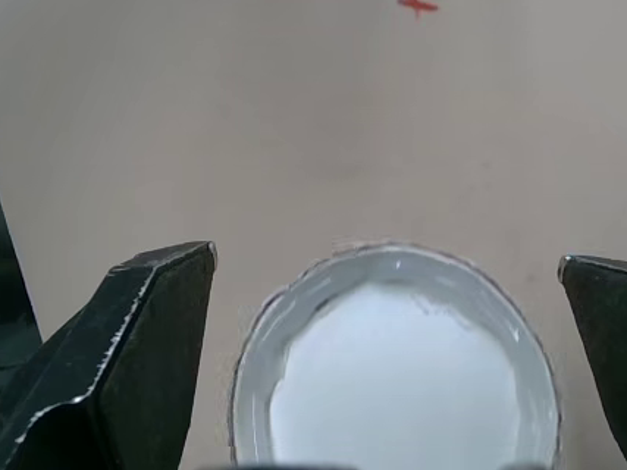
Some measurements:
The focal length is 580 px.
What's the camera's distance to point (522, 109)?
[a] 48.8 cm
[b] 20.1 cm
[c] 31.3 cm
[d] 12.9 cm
b
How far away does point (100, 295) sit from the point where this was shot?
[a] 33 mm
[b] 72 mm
b
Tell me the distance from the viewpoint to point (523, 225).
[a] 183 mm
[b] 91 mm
a
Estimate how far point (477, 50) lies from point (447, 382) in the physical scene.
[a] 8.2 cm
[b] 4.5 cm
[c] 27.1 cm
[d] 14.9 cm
d
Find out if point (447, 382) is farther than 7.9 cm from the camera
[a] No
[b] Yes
b
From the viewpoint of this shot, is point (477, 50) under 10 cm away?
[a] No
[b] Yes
a
